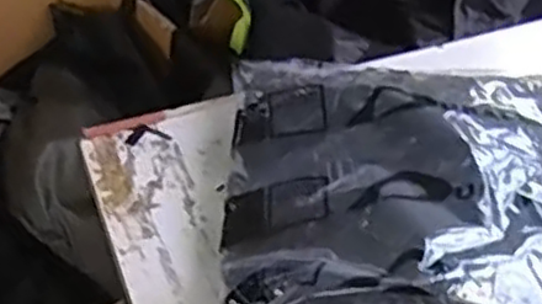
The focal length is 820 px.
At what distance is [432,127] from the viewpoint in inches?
23.31

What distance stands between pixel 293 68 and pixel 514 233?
0.233 metres

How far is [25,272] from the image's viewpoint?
3.408 ft

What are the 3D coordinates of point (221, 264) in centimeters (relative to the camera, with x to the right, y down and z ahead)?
(-3.4, 7.7, 56.3)

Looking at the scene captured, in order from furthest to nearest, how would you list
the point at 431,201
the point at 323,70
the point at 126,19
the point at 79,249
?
the point at 126,19
the point at 79,249
the point at 323,70
the point at 431,201

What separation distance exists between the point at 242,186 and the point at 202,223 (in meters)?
0.040

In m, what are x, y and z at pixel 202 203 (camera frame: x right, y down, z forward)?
(-0.052, 0.039, 0.624)

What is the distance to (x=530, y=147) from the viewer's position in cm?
57.7

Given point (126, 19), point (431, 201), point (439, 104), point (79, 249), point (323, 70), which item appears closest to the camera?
point (431, 201)

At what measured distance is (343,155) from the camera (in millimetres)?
600

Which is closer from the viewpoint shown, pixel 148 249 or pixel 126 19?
pixel 148 249

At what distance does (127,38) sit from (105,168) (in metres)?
0.549

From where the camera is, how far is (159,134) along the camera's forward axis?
673mm

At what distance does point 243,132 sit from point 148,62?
542 millimetres

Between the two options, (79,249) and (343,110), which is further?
(79,249)

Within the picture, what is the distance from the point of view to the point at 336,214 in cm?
55.4

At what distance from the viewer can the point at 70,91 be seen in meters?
1.190

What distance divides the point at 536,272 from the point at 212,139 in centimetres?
28.9

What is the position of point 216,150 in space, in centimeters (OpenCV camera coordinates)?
(-4.4, -0.1, 66.3)

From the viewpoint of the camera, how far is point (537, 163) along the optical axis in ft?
1.851

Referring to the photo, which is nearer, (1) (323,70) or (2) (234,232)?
(2) (234,232)

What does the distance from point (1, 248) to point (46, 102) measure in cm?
22.5

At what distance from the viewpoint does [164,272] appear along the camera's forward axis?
1.908 ft
